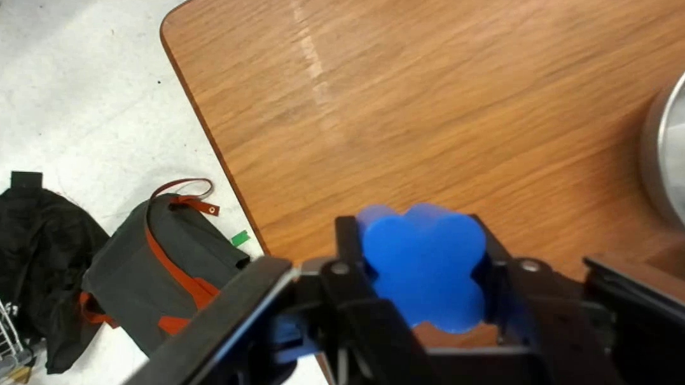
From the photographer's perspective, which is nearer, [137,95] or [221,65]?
[221,65]

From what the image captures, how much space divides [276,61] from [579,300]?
0.708 feet

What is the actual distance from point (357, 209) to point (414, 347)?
0.187 meters

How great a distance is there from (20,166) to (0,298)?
304 millimetres

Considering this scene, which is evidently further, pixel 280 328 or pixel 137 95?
pixel 137 95

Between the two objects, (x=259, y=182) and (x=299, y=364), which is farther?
(x=299, y=364)

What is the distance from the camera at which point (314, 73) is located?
0.274 meters

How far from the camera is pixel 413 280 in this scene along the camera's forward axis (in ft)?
0.461

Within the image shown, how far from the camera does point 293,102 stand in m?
0.275

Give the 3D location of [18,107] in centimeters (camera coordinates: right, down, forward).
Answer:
(-75.6, -19.8, 106.8)

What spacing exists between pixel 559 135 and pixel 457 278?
158 mm

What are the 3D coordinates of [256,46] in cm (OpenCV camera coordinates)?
(-5.2, -8.7, 27.7)

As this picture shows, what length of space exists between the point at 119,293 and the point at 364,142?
88.4 centimetres

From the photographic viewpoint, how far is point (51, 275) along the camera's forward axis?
101.1cm

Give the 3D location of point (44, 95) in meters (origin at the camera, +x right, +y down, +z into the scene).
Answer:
(-0.688, -0.225, 1.062)

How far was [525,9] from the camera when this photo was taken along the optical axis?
262 mm

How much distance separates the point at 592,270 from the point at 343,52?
191 millimetres

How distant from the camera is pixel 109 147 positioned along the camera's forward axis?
105.2cm

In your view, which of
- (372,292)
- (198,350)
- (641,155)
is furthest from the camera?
(641,155)

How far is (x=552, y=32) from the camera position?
0.856 ft

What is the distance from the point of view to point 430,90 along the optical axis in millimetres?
268

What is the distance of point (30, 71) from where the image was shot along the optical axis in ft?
3.489

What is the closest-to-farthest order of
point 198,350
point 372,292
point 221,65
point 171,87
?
point 198,350, point 372,292, point 221,65, point 171,87
